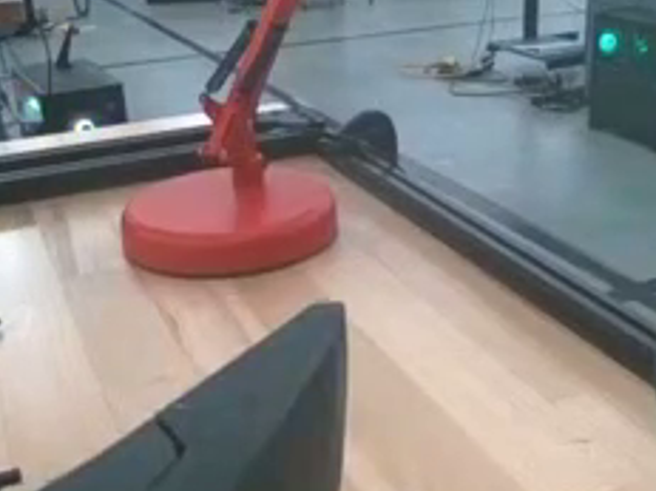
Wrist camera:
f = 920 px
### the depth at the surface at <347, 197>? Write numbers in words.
Seventy-two centimetres

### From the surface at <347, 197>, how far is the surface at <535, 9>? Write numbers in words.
Four hundred eleven centimetres

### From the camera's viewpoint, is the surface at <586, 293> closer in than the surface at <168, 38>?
Yes

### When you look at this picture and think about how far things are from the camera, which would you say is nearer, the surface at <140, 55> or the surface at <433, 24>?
The surface at <140, 55>

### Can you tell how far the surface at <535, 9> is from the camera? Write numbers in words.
Four hundred fifty-three centimetres

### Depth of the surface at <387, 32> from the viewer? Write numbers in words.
Five hundred three centimetres

